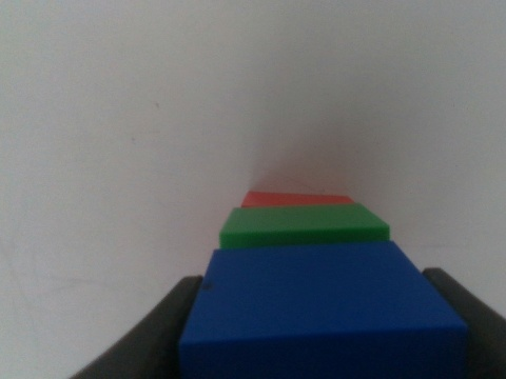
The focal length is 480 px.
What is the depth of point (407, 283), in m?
0.12
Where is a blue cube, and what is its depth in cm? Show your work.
Pixel: (311, 311)
Edges: (192, 310), (452, 310)
Size in pixels = 452 - 192 = 260 px
True size: about 5.3 cm
Depth = focal length * true size / size in pixels = 480 * 5.3 / 260 = 9.8 cm
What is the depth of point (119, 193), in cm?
22.2
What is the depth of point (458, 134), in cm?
23.1
